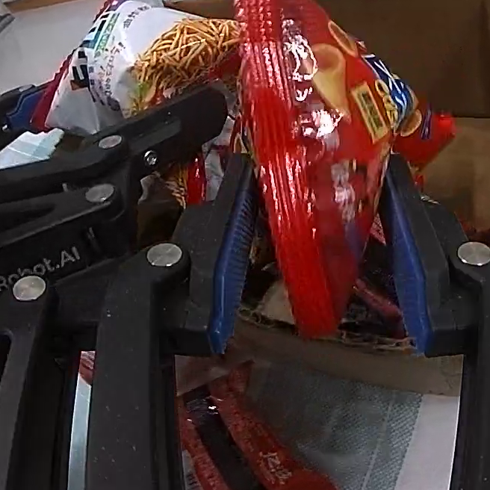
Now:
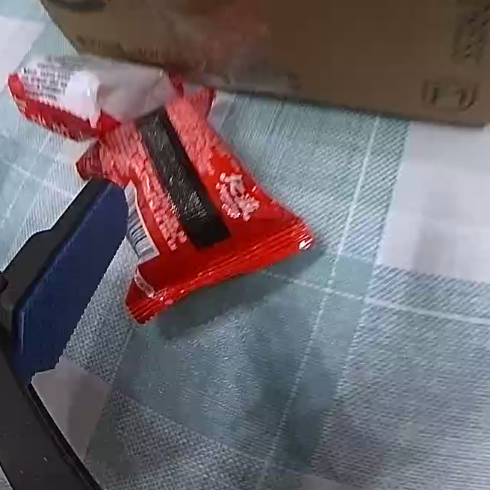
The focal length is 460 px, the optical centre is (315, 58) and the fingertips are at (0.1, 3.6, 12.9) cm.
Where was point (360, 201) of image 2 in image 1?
[377, 460]
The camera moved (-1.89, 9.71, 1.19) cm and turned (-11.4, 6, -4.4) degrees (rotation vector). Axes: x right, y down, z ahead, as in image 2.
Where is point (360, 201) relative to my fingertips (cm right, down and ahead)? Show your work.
Same point in image 1: (377, 460)
Lens distortion: too large to triangulate
Depth by eye ≈ 17.2 cm
Right of the camera ≈ 1.7 cm
Down from the camera ≈ 5.5 cm
Offset = (right, down, depth) - fingertips = (1.7, 5.5, 17.2) - (0.1, 3.6, 12.9) = (1.6, 1.9, 4.3) cm
Between the fingers? no
